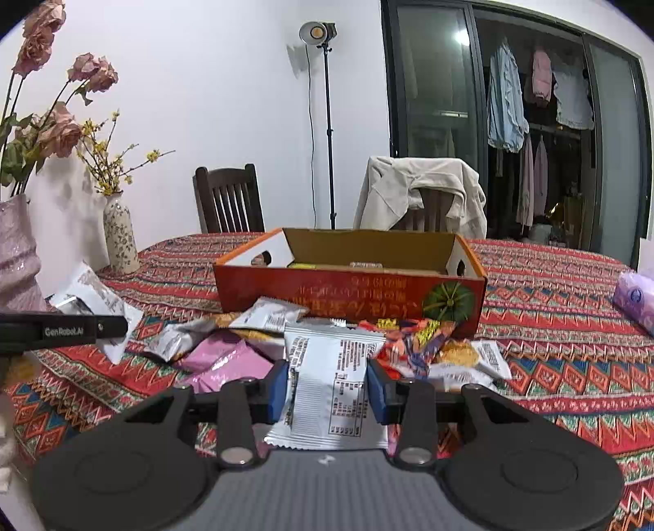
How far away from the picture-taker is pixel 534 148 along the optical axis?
2.382 m

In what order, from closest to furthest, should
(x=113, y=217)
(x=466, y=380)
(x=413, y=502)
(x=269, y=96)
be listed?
(x=413, y=502), (x=466, y=380), (x=113, y=217), (x=269, y=96)

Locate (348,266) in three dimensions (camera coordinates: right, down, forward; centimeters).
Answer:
(3.8, -5.2, 55.5)

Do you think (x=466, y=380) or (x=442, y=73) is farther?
(x=442, y=73)

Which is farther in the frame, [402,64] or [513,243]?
[402,64]

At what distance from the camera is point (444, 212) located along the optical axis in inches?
47.86

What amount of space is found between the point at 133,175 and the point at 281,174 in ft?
3.271

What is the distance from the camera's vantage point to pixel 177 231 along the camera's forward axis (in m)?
0.927

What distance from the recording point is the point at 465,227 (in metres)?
1.187

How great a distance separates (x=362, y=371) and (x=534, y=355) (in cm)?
25.4

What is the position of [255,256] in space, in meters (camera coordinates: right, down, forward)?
(-0.114, -0.061, 0.468)

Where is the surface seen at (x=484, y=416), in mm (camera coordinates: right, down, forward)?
(41, 32, 68)

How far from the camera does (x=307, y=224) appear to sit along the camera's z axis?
6.411 ft

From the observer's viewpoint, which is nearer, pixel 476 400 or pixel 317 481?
pixel 317 481

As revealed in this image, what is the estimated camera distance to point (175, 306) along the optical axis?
427 millimetres

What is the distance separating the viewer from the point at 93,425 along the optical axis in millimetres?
195

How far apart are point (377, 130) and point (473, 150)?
27.41 inches

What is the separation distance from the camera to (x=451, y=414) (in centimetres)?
8.5

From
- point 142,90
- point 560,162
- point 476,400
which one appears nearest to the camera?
point 476,400

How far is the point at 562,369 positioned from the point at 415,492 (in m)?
0.304

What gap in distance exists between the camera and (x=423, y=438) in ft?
0.203

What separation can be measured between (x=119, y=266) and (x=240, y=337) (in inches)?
19.60

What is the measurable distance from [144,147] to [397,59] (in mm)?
1826
